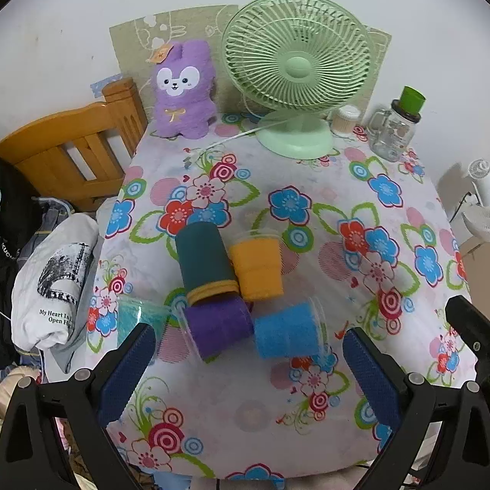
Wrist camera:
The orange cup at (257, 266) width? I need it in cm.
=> 6.0
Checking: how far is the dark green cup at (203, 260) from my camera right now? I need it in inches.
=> 11.6
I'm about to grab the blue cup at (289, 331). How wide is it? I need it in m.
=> 0.075
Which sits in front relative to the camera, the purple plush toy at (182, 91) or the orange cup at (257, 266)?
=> orange cup
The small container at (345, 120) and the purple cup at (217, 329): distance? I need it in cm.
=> 50.8
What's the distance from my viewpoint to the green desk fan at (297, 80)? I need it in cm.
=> 25.0
